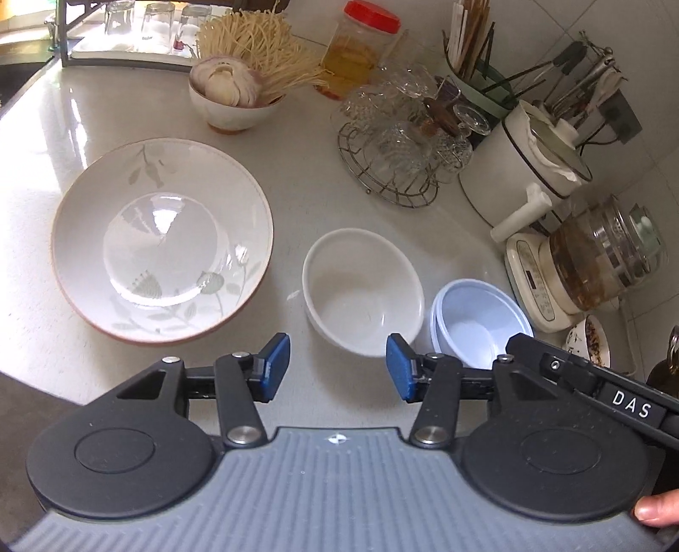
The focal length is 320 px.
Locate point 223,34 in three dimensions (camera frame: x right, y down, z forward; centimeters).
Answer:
(-13.4, -26.7, 27.5)

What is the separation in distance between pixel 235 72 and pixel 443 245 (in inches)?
13.18

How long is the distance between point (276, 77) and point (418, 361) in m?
0.33

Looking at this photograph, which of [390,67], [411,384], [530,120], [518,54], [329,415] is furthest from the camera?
[518,54]

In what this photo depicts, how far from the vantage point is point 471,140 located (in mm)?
516

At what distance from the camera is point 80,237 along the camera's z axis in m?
0.19

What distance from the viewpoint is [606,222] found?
34.6 centimetres

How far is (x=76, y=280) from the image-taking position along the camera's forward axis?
17.3 cm

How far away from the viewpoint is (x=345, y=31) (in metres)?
0.39

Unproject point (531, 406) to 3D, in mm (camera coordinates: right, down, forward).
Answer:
(47, 35, 62)

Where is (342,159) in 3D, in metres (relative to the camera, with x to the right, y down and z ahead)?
(0.005, -0.142, 0.408)

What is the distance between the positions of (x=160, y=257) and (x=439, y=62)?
0.50 m

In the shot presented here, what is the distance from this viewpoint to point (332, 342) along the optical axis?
0.24m

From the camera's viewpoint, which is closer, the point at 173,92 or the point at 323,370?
the point at 323,370

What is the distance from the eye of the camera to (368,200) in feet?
1.29

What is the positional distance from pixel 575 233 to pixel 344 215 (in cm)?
37.1

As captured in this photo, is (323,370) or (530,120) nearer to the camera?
(323,370)

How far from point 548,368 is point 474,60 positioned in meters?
0.50

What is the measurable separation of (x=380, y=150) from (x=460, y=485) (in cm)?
36.3

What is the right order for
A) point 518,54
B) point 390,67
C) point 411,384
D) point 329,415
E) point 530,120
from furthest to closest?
point 518,54
point 530,120
point 390,67
point 329,415
point 411,384

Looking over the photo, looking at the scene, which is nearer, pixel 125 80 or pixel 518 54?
pixel 125 80

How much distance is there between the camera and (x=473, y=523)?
0.114ft

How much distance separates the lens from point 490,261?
451mm
